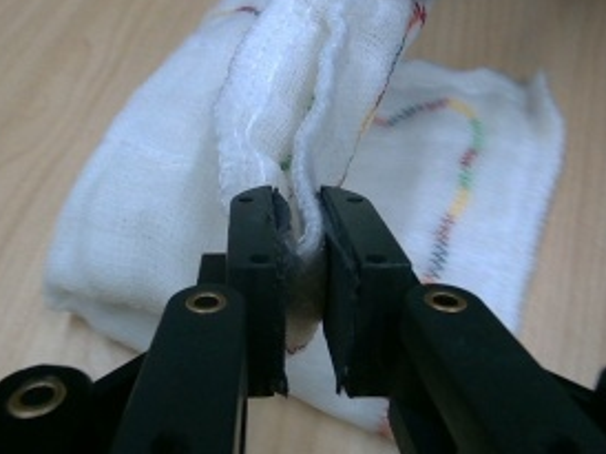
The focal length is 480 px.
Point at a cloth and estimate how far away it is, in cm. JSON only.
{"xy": [264, 109], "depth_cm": 10.5}
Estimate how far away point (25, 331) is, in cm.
16.0
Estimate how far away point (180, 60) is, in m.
0.150
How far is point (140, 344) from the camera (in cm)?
14.9
